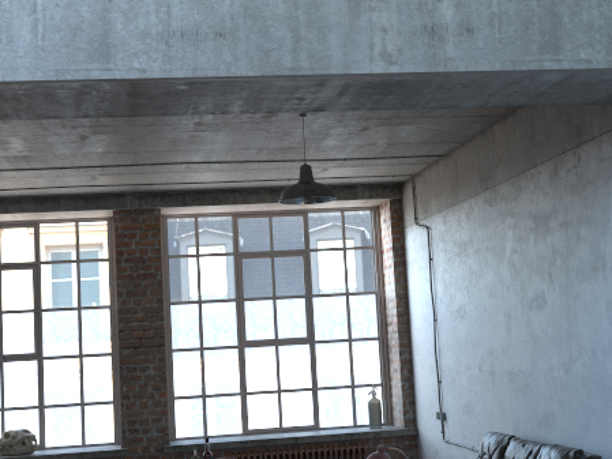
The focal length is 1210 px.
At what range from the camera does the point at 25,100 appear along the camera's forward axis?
706 cm

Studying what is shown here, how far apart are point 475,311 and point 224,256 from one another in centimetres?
454

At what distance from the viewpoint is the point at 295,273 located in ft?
52.1

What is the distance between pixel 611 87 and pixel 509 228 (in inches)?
136

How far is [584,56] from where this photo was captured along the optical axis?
23.1 feet

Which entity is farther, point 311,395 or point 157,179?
point 311,395

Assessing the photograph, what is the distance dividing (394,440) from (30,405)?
4.55 meters

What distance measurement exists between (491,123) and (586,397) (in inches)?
124

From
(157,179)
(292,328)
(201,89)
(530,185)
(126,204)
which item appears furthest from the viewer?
(292,328)

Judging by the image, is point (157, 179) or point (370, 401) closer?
point (157, 179)

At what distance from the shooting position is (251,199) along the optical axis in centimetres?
1503

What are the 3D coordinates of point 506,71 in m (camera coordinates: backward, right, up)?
(-6.98, 1.17, 0.92)

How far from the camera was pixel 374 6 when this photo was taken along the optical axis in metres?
6.88

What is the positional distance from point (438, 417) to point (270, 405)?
108 inches

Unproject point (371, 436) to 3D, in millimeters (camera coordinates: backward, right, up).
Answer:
(-14920, 806, -2539)

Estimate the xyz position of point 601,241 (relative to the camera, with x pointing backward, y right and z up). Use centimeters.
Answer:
(-879, 216, -9)

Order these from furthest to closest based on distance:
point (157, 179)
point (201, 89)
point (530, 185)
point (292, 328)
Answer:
point (292, 328) > point (157, 179) > point (530, 185) > point (201, 89)

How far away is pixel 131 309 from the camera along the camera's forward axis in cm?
1478

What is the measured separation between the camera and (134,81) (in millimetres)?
6723

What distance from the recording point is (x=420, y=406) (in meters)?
14.8

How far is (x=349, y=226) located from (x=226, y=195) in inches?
75.8

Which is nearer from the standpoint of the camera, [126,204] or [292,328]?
[126,204]

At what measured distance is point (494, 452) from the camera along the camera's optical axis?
10459mm
